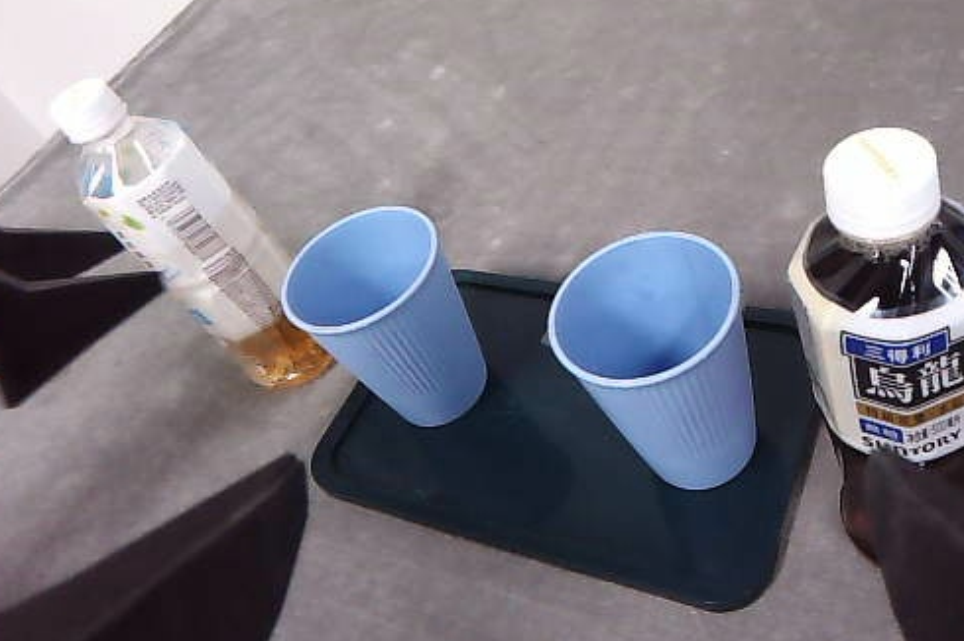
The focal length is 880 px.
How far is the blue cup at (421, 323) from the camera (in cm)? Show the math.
Physical span: about 11.7 cm
Edge pixels: (319, 235), (484, 377)
Span in pixels = sqrt((484 - 319)^2 + (377 - 235)^2) = 218 px
Depth = focal length * physical span / span in pixels = 880 * 11.7 / 218 = 47.2 cm
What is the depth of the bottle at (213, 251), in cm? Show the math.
Physical span: about 20.7 cm
Edge pixels: (62, 93), (325, 368)
Span in pixels = sqrt((325 - 62)^2 + (368 - 93)^2) = 381 px
Depth = focal length * physical span / span in pixels = 880 * 20.7 / 381 = 47.8 cm
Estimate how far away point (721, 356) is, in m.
0.349
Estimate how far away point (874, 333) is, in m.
0.257
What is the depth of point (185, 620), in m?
0.092
